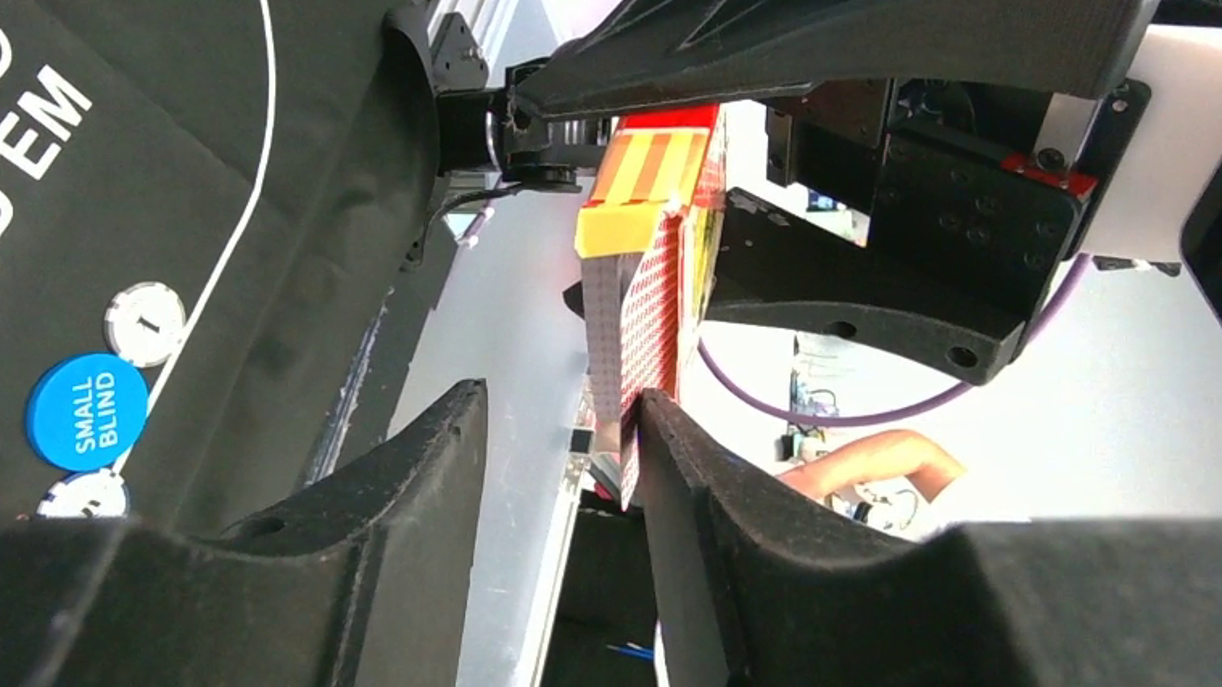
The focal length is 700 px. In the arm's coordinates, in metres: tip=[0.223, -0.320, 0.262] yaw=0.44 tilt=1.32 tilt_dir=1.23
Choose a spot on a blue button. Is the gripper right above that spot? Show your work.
Blue button: pixel (86, 411)
Spot straight below the gripper: left of the image
Gap right in the image ~ 0.062 m
Gap up in the image ~ -0.042 m
Image right, in the arm's axes = (cos(yaw), sin(yaw)) = (cos(0.44), sin(0.44)) = (0.905, 0.426)
Image up, in the arm's axes = (-sin(yaw), cos(yaw)) = (-0.426, 0.905)
Move = gap right * image right + gap up * image up = 0.062 * (0.905, 0.426) + (-0.042) * (-0.426, 0.905) = (0.074, -0.012) m
Target = tip + move = (0.223, -0.320) + (0.074, -0.012) = (0.297, -0.332) m
Length of the move = sqrt(0.074**2 + (-0.012)**2) = 0.075 m
Lined up (within 0.02 m)? 0.075 >= 0.02, so no
